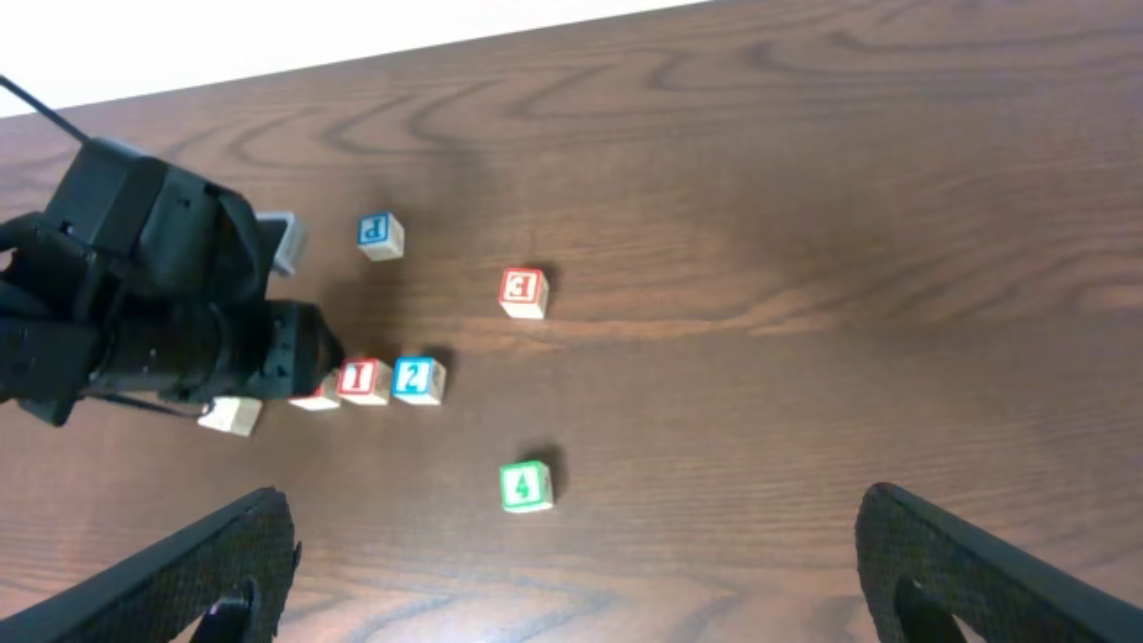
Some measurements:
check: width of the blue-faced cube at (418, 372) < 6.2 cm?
yes
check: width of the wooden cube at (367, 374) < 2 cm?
no
